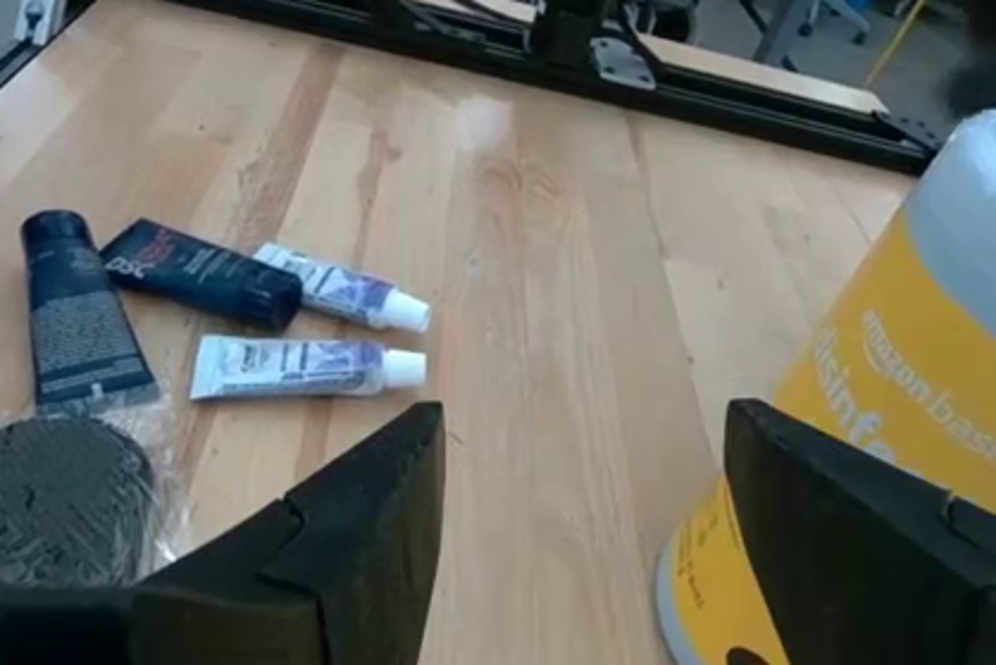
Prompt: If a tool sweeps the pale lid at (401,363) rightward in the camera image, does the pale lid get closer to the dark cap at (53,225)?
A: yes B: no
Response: B

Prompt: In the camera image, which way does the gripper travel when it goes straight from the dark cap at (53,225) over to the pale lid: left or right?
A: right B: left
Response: A

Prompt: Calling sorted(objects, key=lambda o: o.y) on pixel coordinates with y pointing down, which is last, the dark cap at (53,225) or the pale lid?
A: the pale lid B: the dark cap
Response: A

